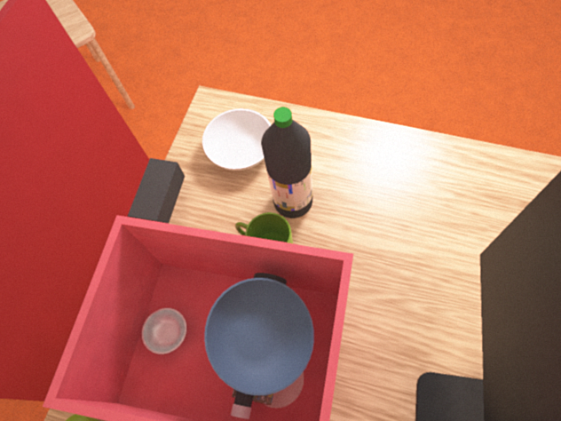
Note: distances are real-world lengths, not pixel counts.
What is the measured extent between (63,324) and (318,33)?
1778mm

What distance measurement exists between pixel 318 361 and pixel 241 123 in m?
0.564

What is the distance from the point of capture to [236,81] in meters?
2.220

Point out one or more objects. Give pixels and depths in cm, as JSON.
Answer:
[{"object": "box", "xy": [157, 191], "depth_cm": 96.2}, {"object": "bottle", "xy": [288, 164], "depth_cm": 77.5}, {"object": "bowl", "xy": [163, 330], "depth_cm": 89.3}]

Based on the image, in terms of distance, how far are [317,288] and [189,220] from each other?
32.3cm

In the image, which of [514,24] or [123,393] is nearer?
[123,393]

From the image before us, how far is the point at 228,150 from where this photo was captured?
1.063 metres

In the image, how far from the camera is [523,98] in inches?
80.66

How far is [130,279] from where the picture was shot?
824mm

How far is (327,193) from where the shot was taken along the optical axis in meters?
1.000

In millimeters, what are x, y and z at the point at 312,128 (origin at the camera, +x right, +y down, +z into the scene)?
(78, -197, 1076)

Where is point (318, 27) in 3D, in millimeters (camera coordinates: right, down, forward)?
(197, -948, 2330)

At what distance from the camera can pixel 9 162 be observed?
3.491 ft

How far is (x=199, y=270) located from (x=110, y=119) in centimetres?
70.6

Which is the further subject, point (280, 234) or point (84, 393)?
point (280, 234)

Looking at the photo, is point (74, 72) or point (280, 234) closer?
point (280, 234)

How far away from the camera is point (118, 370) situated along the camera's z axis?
0.831m

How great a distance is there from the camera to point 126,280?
0.807m
